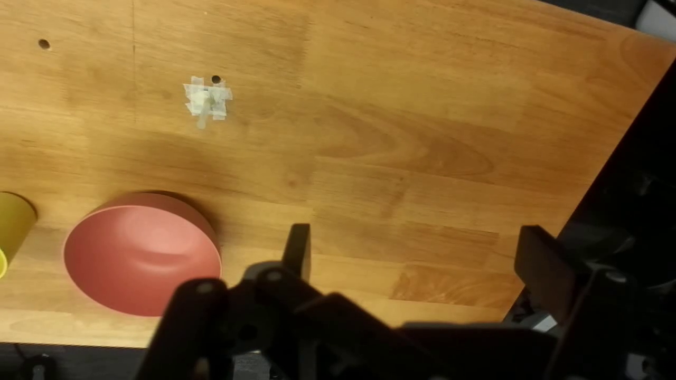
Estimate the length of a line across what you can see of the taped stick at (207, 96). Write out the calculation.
True size ~ 4.8 cm
Edges: (199, 77), (218, 120)
Size in pixels = sqrt((218 - 199)**2 + (120 - 77)**2) = 47 px
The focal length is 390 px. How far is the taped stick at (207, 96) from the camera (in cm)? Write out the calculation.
Depth = focal length * true size / size in pixels = 390 * 4.8 / 47 = 39.8 cm
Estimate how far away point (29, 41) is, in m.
0.37
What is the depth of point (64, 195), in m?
0.46
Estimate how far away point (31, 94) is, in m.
0.40
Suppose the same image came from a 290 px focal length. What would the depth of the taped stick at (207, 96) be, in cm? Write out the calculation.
Depth = focal length * true size / size in pixels = 290 * 4.8 / 47 = 29.6 cm
